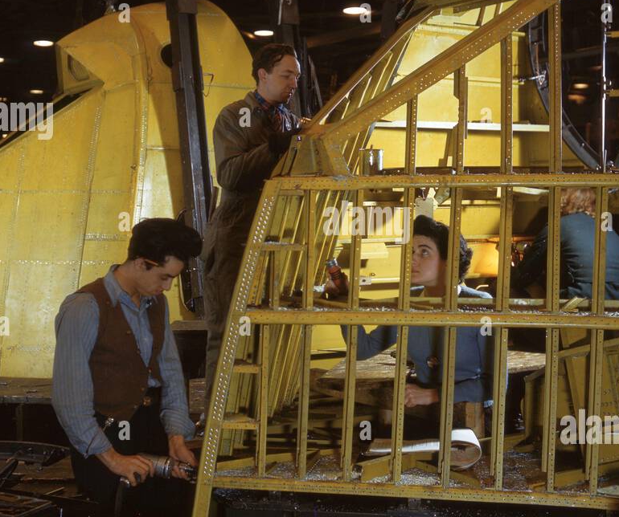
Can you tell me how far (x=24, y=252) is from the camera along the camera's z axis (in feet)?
25.8

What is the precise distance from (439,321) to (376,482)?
79 cm

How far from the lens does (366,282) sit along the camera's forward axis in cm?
846

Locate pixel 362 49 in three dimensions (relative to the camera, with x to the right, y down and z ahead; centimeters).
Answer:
(102, -404, 1793)

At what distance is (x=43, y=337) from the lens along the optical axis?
300 inches

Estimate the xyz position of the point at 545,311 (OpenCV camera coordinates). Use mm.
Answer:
(1024, 232, 3991)

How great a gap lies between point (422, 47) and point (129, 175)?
293 cm

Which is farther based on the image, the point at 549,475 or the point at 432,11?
the point at 432,11

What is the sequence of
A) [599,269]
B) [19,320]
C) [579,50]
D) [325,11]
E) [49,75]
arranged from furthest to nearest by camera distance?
[49,75] → [325,11] → [579,50] → [19,320] → [599,269]

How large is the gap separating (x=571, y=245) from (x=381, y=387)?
1.46m

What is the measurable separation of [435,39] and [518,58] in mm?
1068

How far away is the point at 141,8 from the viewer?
8.52 metres

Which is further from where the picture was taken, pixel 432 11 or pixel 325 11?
pixel 325 11

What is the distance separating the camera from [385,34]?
6.42m

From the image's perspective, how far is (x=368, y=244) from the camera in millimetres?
8662

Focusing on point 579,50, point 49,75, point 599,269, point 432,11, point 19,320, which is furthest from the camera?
point 49,75

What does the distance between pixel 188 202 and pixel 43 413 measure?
1.92 m

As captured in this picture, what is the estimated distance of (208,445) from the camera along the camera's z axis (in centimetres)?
434

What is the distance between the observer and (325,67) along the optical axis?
1890 centimetres

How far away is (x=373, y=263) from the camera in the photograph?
29.0 feet

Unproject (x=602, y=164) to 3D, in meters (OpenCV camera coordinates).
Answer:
(1.29, -0.41, 4.03)

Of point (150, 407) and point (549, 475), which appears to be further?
point (150, 407)

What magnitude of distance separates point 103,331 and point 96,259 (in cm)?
301
